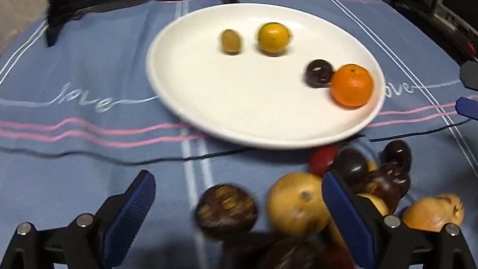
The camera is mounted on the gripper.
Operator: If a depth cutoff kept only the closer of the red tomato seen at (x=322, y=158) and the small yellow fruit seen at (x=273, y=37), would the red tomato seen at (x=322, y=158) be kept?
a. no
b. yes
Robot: b
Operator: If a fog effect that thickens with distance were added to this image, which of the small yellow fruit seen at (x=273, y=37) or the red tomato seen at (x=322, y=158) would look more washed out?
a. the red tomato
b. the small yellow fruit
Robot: b
